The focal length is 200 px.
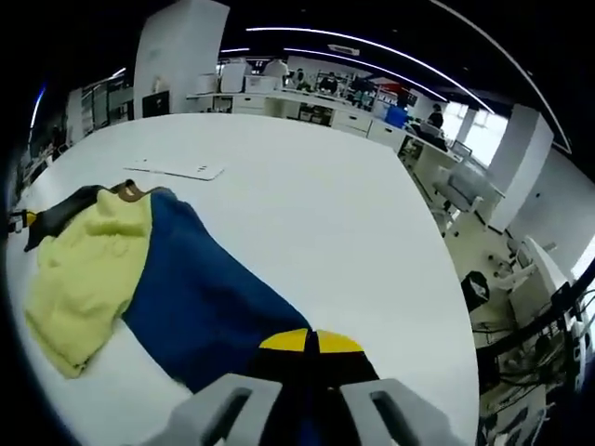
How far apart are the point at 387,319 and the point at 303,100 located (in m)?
2.165

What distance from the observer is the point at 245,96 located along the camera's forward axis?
160.5cm

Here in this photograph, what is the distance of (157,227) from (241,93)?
216.6cm

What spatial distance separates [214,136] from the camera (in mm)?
470

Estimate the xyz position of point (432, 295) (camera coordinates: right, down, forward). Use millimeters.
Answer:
(170, 76, 217)

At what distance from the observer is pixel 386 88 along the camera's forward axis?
3.881 m

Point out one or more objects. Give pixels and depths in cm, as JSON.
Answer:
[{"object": "flat white sheet", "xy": [177, 169], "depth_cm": 31.3}]

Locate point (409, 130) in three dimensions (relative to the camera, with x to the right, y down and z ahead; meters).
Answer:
(1.152, -1.212, 1.738)

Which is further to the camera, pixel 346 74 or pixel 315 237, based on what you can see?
pixel 346 74

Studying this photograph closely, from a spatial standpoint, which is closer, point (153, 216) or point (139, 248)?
point (139, 248)

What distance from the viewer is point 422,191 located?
2.414 metres

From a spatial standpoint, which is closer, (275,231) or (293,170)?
(275,231)

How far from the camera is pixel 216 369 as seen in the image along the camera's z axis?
0.372 feet

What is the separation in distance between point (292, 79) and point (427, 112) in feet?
12.660

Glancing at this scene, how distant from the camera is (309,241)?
245mm

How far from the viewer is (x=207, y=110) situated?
6.772 ft

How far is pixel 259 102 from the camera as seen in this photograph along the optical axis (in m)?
1.662

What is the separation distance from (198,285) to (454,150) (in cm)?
428.7
